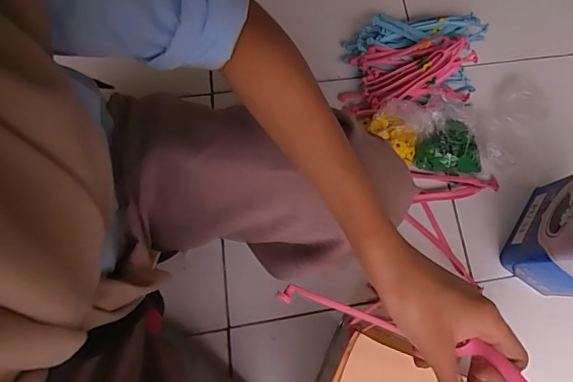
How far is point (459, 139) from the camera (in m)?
0.720
